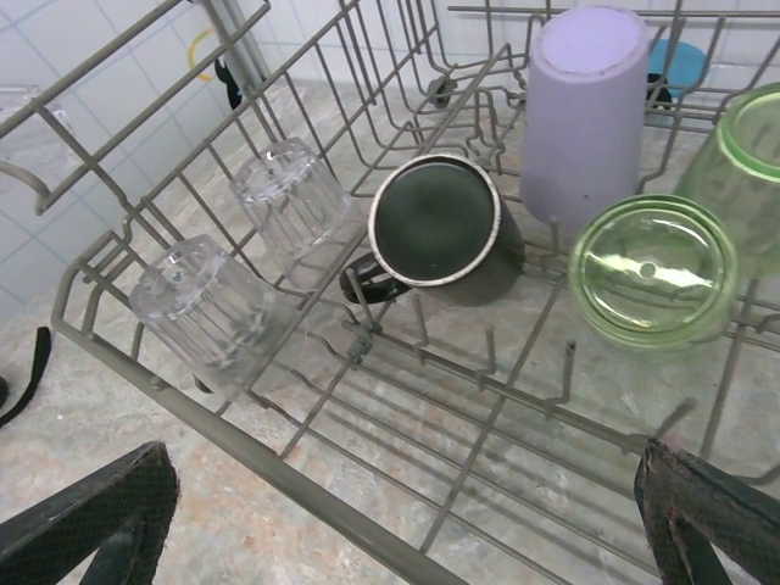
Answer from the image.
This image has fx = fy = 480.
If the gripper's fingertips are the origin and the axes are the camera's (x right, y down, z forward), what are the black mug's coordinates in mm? 21, -73, 179
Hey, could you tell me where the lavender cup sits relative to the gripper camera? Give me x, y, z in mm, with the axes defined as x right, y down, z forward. 104, -100, 258
